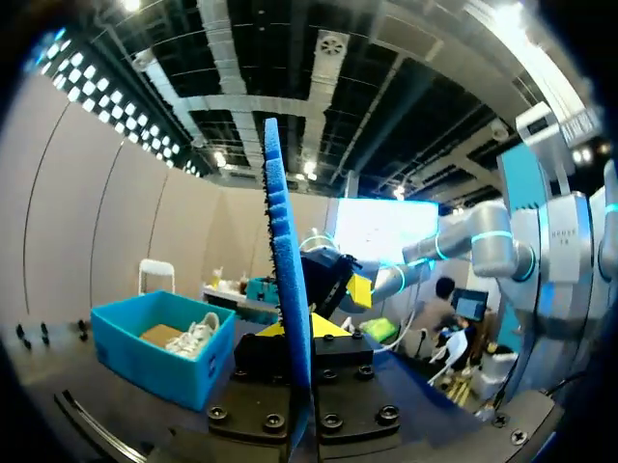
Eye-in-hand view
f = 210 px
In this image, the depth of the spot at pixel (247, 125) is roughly 4.853 meters.
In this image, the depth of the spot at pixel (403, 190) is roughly 6.353 meters.
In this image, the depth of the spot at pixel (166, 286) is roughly 2.011 meters.
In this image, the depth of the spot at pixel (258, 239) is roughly 2.447 meters.
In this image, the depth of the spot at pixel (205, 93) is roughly 3.640 meters.
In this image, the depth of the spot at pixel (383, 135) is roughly 4.539 meters.
